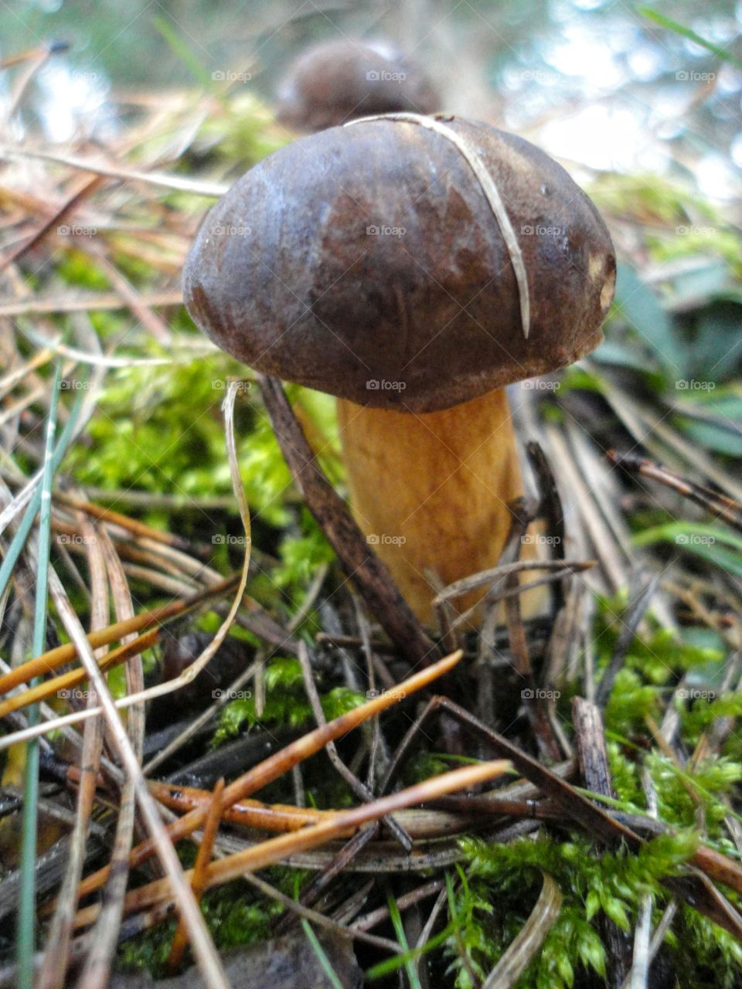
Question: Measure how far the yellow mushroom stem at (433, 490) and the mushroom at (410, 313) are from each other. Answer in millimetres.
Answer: Straight line: 33mm.

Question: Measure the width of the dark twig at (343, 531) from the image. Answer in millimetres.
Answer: I'd say 4mm.

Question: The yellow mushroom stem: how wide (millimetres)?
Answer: Roughly 24mm.

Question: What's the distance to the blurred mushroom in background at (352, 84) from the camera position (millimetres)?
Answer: The camera is 220mm from the blurred mushroom in background at (352, 84).

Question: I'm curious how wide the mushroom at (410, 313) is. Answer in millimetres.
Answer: Maybe 55mm.

